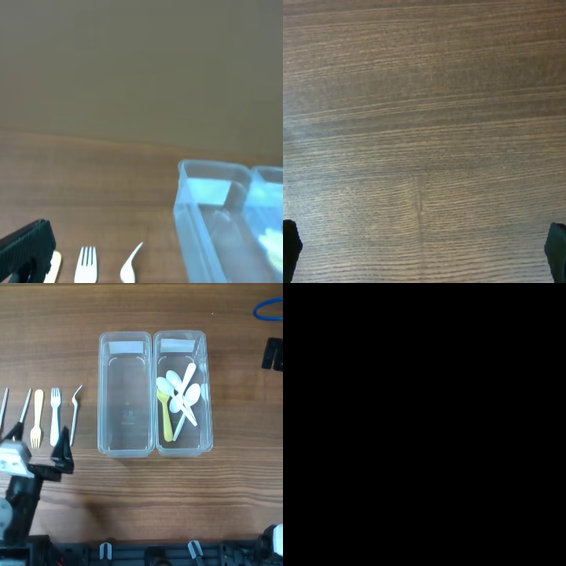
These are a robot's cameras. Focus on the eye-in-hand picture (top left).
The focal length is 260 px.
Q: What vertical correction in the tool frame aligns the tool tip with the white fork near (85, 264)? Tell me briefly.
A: 8.3 in down.
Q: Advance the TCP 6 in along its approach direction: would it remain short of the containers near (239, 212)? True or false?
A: True
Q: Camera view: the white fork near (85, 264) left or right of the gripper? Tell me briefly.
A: Going by the photo, left.
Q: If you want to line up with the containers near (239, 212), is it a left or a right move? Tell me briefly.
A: Right, no doubt.
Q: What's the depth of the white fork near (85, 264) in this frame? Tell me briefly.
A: Approximately 12.8 in.
